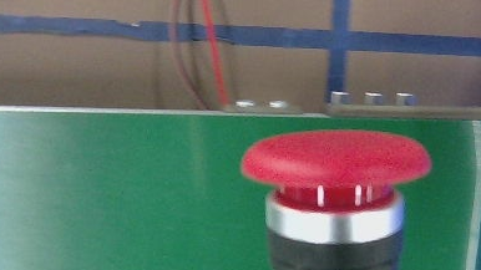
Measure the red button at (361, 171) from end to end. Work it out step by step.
Actual span: about 4.1 cm
Edge pixels: (242, 171), (429, 171)
Apparent span = 429 - 242 = 187 px
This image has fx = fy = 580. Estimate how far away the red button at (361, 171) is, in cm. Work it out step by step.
Distance = focal length * actual span / apparent span = 580 * 4.1 / 187 = 12.7 cm
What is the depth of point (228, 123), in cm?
24.5
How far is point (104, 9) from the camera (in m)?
0.296
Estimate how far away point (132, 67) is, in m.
0.303
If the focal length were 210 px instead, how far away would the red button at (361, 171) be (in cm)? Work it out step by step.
Distance = focal length * actual span / apparent span = 210 * 4.1 / 187 = 4.6 cm
